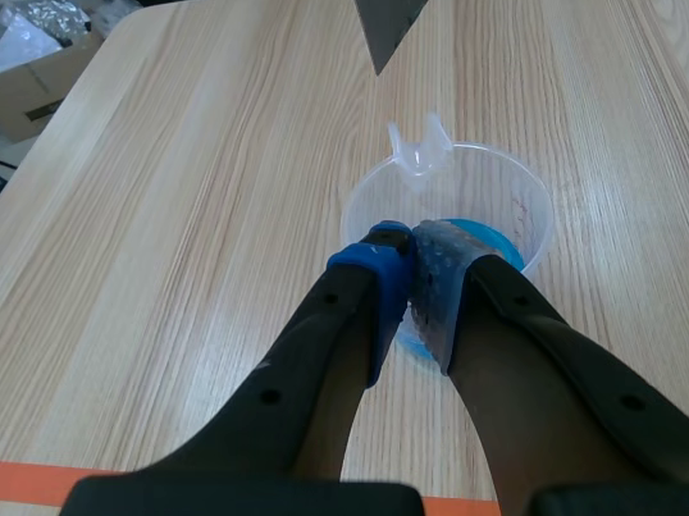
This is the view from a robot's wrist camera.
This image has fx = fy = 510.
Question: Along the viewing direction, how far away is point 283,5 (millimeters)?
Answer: Depth: 555mm.

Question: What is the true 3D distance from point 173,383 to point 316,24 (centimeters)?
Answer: My estimate is 38.7cm.

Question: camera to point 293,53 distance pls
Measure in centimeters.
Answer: Point 293,53 sits about 49.3cm away.

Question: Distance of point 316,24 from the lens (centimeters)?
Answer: Roughly 51.5cm.

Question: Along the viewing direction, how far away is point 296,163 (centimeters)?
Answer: Around 39.6cm.

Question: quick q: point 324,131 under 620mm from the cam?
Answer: yes

